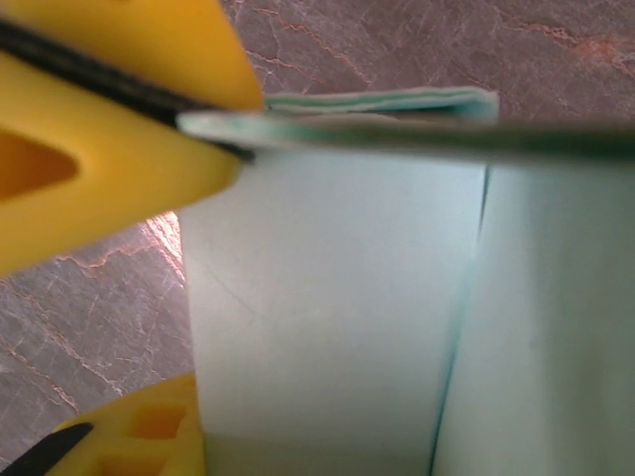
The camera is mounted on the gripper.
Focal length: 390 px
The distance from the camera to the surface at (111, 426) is 6.2 centimetres.
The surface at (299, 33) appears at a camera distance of 15.8 centimetres.
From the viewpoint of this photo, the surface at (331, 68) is 15.9 centimetres away.
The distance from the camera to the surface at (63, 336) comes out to 19.4 centimetres.
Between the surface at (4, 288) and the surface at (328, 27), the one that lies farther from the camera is the surface at (4, 288).
